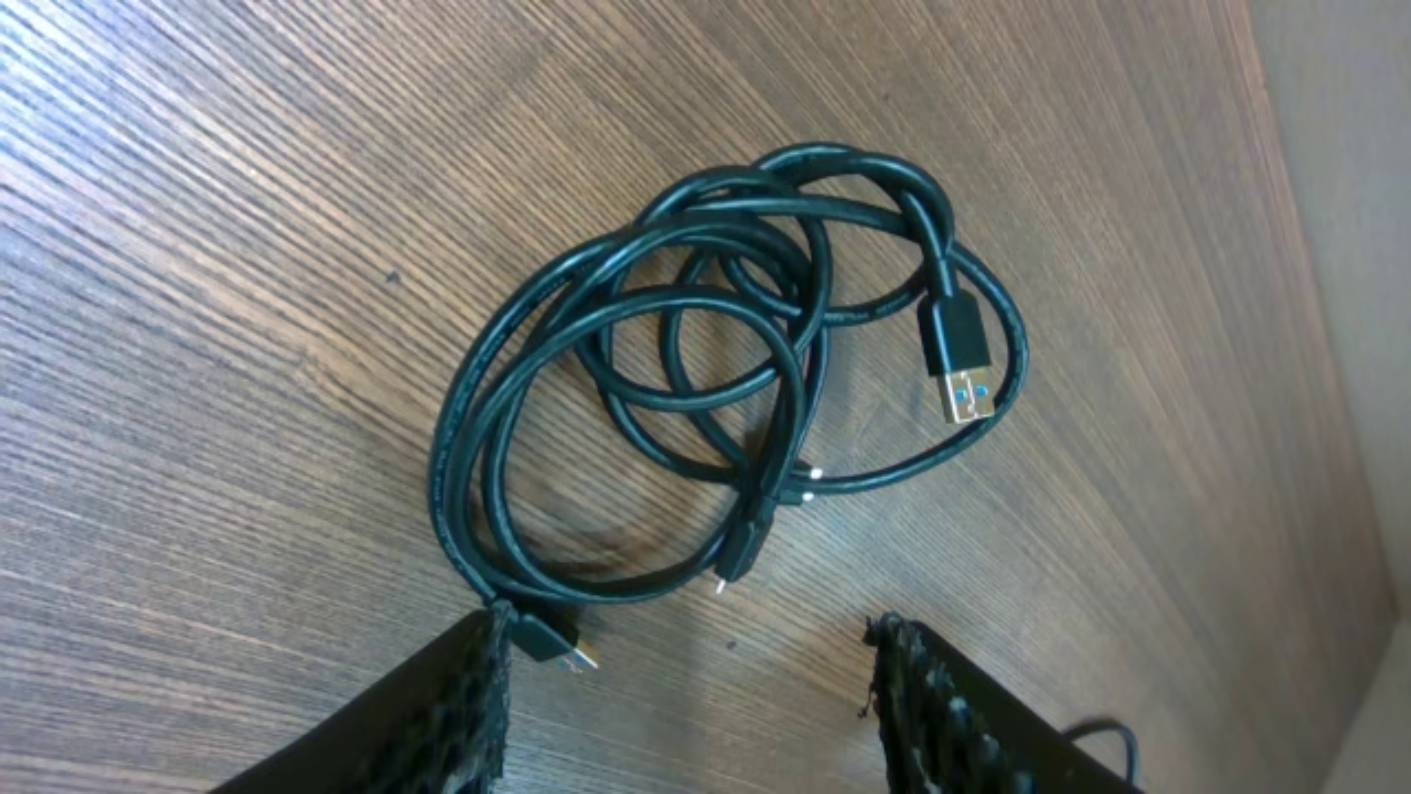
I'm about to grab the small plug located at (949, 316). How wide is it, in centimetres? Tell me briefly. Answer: Width-wise, the small plug located at (949, 316) comes in at 1.6 centimetres.
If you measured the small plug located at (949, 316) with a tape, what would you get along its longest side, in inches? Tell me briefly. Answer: Tip to tip, the small plug located at (949, 316) measures about 1.2 inches.
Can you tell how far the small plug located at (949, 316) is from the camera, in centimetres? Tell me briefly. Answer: The depth of the small plug located at (949, 316) is 17.4 centimetres.
